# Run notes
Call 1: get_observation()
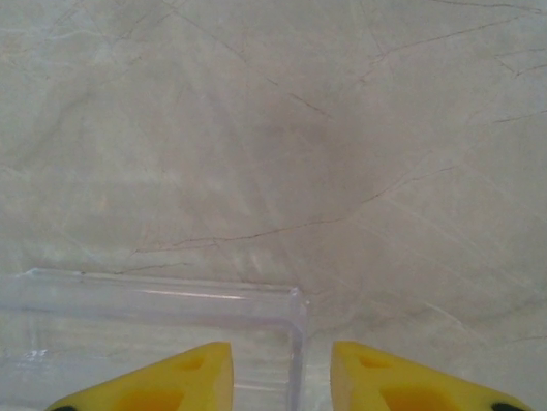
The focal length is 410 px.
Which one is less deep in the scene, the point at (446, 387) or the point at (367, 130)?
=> The point at (446, 387).
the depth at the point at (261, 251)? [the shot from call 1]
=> 14.1cm.
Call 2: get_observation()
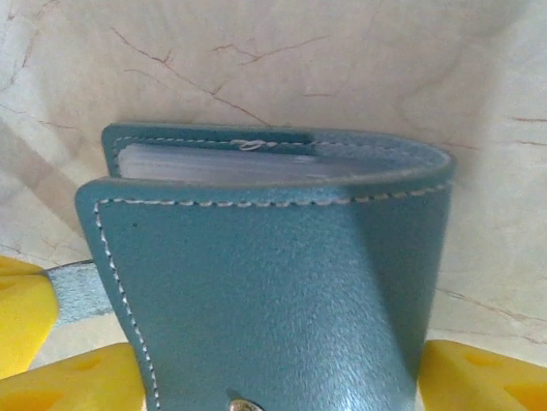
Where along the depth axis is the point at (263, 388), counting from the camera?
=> 8.3cm.
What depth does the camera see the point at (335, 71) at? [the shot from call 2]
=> 8.3cm.
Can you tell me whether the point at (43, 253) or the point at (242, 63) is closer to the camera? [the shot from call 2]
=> The point at (242, 63).
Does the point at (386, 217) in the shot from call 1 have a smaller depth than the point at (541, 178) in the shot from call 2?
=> No.
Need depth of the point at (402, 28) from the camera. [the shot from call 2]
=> 7.5cm.
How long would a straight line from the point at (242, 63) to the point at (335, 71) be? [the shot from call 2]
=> 2.1cm.
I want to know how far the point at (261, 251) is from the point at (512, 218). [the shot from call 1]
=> 8.4cm.
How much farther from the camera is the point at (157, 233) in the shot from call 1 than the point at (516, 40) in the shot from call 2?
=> 7.4cm.
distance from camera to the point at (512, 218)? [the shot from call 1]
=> 13.1cm.
